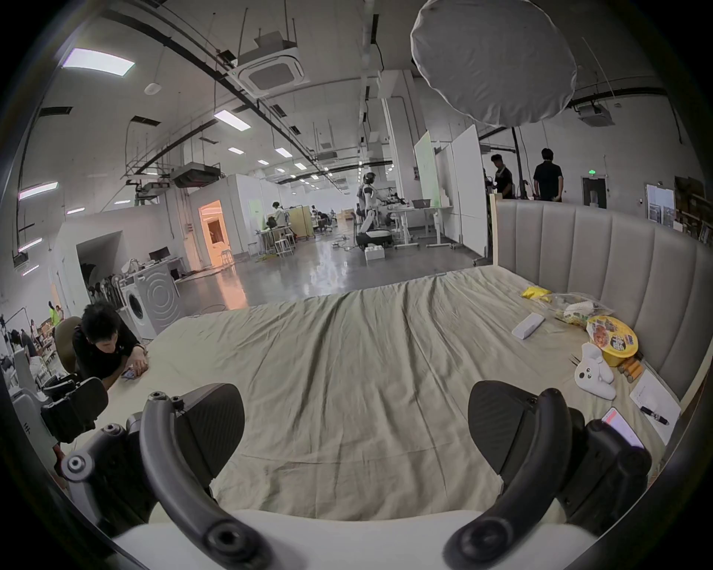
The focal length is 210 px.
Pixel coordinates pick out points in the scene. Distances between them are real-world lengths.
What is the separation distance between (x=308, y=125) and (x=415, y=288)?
25.251 ft

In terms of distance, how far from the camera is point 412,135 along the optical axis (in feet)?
15.58

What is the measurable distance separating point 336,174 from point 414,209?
4107mm

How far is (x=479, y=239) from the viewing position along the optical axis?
2.52 metres

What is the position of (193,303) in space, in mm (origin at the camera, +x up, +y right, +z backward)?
(-343, -3045, -3160)

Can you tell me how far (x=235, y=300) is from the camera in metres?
2.95

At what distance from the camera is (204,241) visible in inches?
239.98

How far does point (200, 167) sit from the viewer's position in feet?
15.34

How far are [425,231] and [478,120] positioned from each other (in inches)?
154.32

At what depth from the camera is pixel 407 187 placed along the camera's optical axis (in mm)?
5173

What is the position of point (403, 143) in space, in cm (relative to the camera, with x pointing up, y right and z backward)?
(389.3, 126.8, -483.7)

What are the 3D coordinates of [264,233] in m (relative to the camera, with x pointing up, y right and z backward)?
(1.648, -2.963, -6.225)

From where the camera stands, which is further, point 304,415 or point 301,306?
point 301,306

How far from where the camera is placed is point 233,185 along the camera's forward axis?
5.72 meters

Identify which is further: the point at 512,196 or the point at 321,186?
the point at 321,186

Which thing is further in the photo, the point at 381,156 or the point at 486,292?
the point at 381,156

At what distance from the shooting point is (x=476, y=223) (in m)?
2.52

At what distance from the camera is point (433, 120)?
16.244 feet

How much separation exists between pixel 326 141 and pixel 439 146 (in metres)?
4.79

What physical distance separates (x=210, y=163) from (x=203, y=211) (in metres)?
1.77

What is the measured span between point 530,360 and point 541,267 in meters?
0.48

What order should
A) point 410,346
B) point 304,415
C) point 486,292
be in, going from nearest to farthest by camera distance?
point 304,415 → point 410,346 → point 486,292

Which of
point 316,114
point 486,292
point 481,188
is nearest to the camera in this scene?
point 486,292
